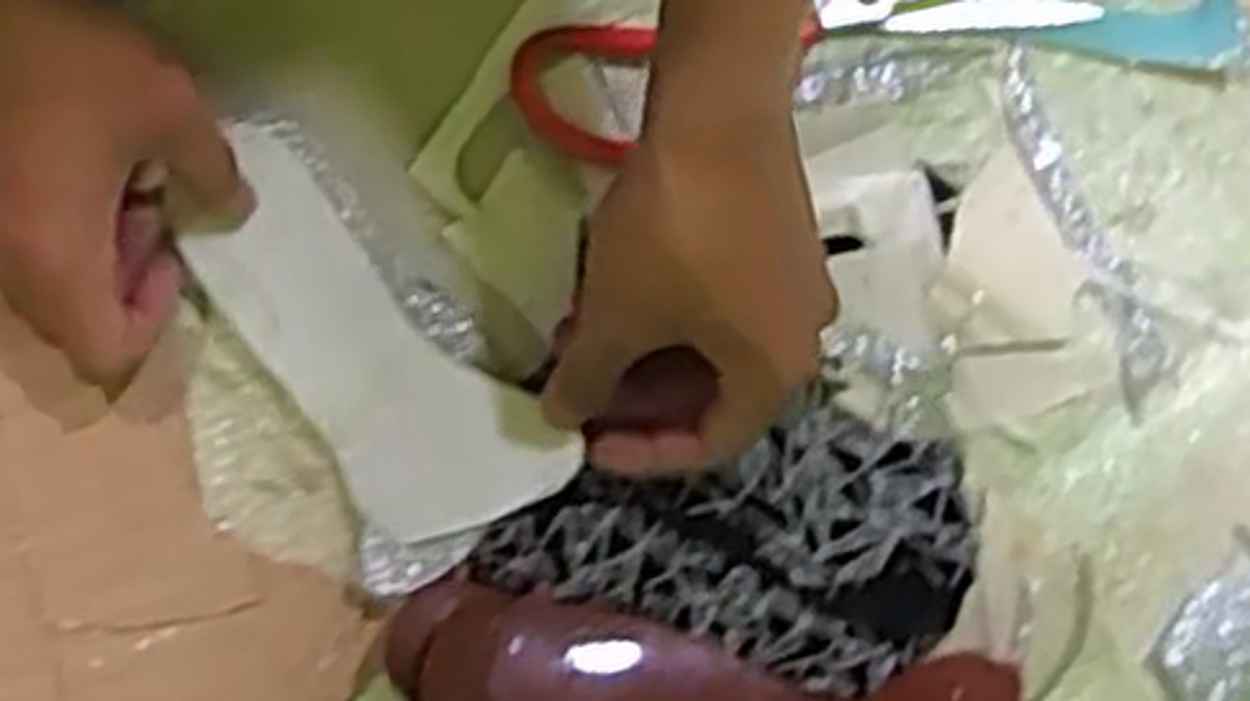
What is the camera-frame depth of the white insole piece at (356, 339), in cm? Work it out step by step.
Opposite edges: (227, 123), (561, 486)
Real span parallel to the image plane: about 16.8 cm
Span in pixels = sqrt((561 - 227)^2 + (486 - 123)^2) = 493 px
Focal length: about 1690 px
Distance = focal length * real span / span in pixels = 1690 * 16.8 / 493 = 57.6 cm
